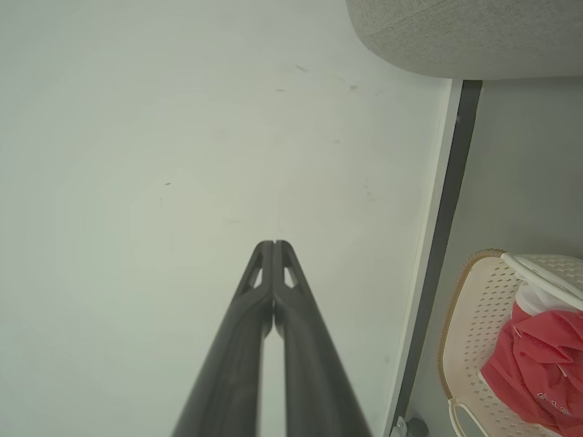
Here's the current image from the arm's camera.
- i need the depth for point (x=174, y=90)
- 0.499 m
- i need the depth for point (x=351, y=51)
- 0.510 m
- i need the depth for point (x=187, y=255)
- 0.607 m
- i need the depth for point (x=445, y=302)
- 0.674 m
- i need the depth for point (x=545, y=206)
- 0.446 m
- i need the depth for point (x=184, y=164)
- 0.543 m
